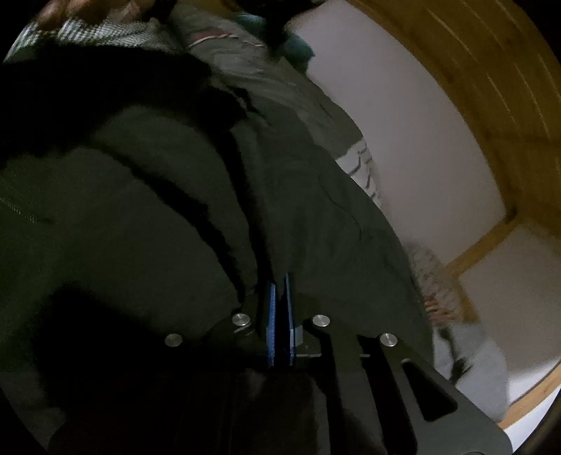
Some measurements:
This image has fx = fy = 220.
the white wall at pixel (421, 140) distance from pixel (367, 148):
364 mm
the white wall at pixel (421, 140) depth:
945 mm
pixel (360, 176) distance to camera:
532 mm
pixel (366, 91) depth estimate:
958 mm
